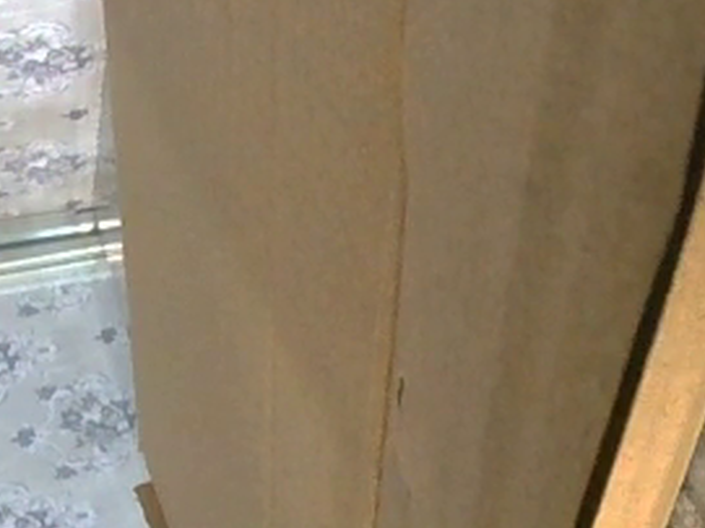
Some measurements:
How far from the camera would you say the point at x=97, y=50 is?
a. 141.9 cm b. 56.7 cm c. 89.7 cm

b

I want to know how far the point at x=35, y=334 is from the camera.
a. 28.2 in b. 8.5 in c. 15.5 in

a

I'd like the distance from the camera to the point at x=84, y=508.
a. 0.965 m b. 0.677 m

b

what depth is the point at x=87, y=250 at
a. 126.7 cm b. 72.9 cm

b

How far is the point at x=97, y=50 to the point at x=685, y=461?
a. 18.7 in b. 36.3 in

a

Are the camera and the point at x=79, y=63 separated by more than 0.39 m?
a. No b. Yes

b

